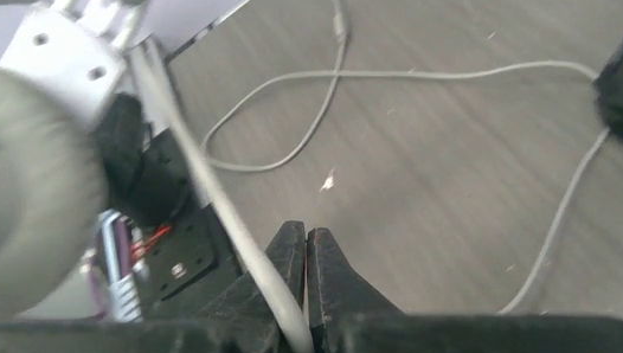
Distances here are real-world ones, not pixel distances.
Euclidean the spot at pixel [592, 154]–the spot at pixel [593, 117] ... 0.03 m
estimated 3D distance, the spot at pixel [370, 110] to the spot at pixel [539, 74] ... 0.14 m
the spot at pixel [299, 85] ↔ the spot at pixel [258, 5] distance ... 0.17 m
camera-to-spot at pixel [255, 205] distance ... 0.47 m
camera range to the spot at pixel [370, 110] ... 0.46 m
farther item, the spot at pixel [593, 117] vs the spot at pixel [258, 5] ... the spot at pixel [258, 5]
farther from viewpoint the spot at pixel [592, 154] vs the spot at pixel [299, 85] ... the spot at pixel [299, 85]
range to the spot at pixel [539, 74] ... 0.40 m
